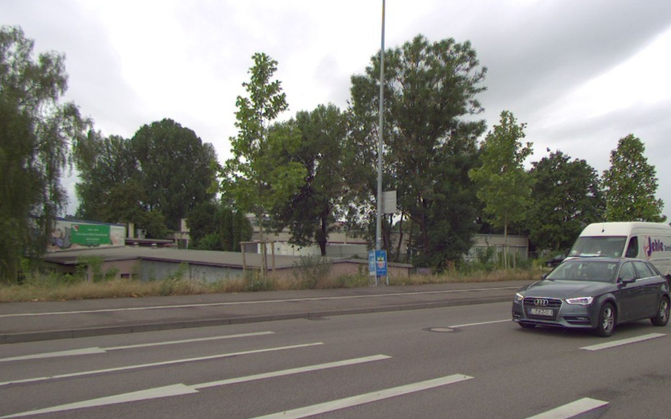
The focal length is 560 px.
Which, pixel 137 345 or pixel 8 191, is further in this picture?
pixel 8 191

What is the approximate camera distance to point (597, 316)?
9.71 metres

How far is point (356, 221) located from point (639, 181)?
18.9 meters

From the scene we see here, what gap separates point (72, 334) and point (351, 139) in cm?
3513

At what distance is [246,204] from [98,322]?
333 inches

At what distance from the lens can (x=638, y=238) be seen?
18.5 m

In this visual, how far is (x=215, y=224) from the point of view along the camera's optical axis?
7528cm

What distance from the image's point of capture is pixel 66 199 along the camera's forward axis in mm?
39240

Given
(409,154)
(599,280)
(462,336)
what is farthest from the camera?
(409,154)

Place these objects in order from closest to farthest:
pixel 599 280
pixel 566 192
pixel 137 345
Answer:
pixel 137 345, pixel 599 280, pixel 566 192

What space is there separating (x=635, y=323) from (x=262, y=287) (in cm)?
997

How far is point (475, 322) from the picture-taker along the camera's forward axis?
1171 centimetres

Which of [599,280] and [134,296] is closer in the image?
[599,280]

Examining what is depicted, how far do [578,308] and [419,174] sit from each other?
31.3m

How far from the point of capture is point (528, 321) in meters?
10.6

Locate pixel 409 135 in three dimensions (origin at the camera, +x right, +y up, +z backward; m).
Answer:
(5.36, 5.10, -40.82)

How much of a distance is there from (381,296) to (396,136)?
80.6 feet

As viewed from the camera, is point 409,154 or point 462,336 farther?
point 409,154

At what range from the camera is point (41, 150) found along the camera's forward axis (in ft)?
116

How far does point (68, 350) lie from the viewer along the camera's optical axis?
27.0ft

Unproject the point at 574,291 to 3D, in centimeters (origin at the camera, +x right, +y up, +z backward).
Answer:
(430, -143, -999)

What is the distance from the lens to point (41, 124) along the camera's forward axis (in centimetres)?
3596

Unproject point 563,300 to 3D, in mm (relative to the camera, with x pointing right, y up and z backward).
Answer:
(4145, -1599, -10105)
